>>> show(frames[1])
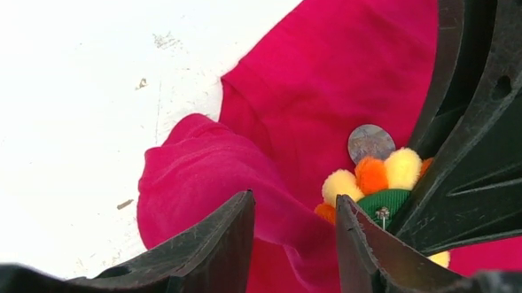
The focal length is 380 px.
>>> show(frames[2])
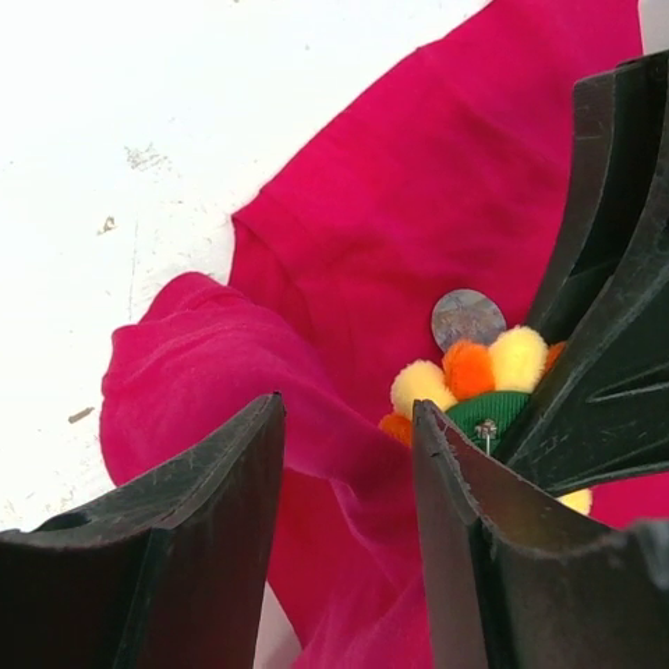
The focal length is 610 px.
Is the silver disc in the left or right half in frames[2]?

right

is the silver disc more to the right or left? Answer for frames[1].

right

